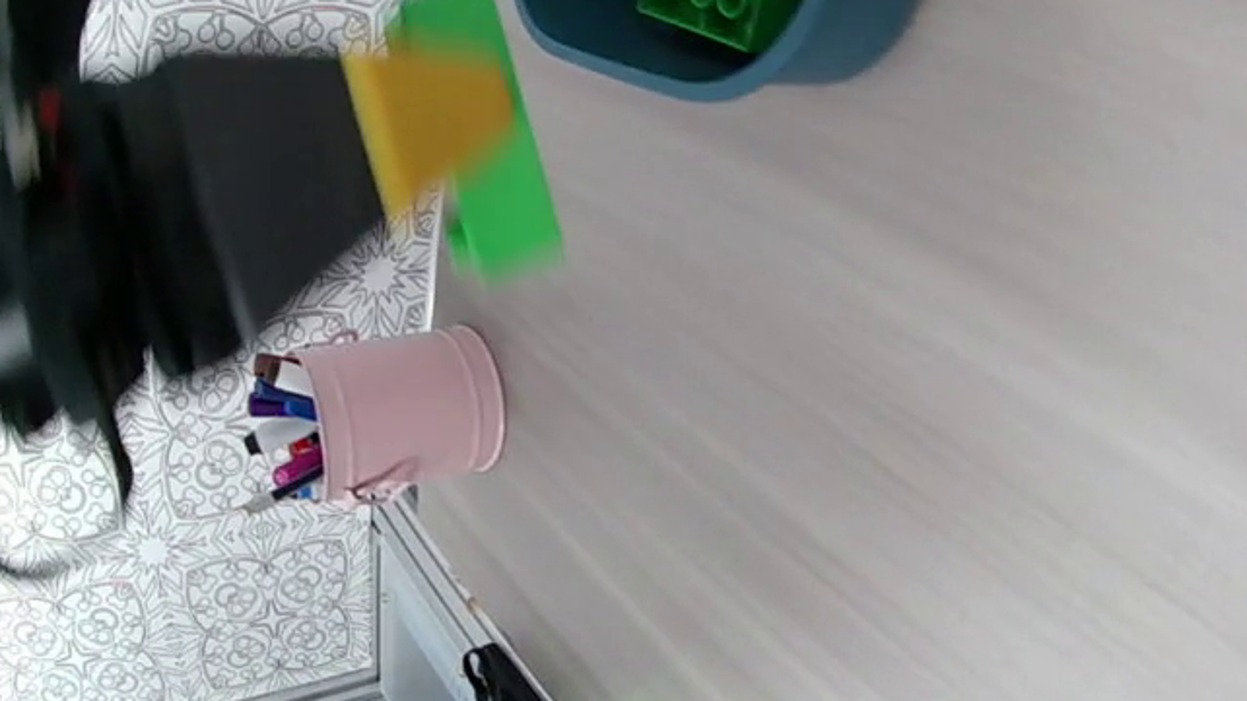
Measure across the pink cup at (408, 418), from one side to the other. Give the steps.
Actual size ≈ 8.2 cm
Opposite edges: (394, 339), (420, 481)
Apparent size = sqrt((420 - 394)^2 + (481 - 339)^2) = 144 px
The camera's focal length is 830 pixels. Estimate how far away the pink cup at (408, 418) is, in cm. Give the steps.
Distance from the camera = focal length * actual size / apparent size = 830 * 8.2 / 144 = 47.3 cm
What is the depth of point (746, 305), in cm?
31.5
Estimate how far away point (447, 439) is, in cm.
46.2
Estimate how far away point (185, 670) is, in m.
0.668
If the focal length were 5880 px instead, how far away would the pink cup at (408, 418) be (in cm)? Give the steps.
Distance from the camera = focal length * actual size / apparent size = 5880 * 8.2 / 144 = 334.8 cm
